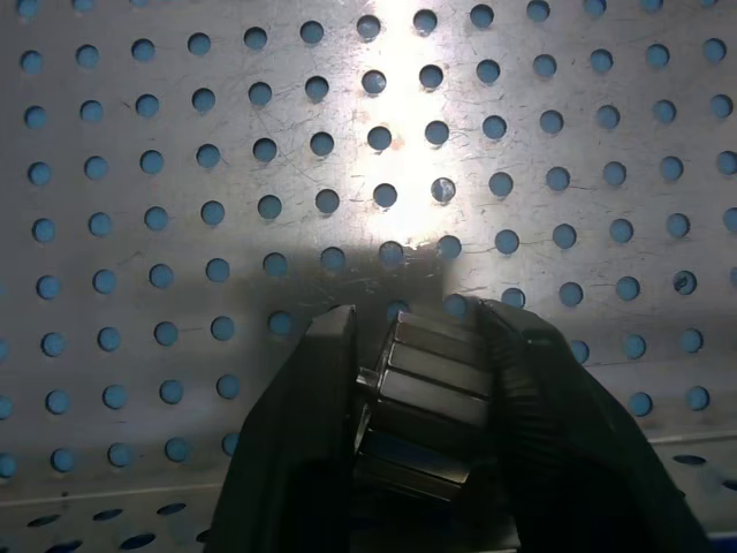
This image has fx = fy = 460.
Operator: Depth reading at the spot at column 447, row 522, in inches?
Robot: 3.3 in
Operator: Would you say the spot at column 192, row 375 sits under 7 in away from the camera?
Robot: Yep
Operator: How far would I have to move to get from the spot at column 35, row 419 to the spot at column 273, row 224 in a straight line, in inches?
Robot: 3.0 in
Operator: Compute the norm of the vector from the spot at column 447, row 522 to the spot at column 526, row 139. (Unit: inches)
Robot: 3.5 in
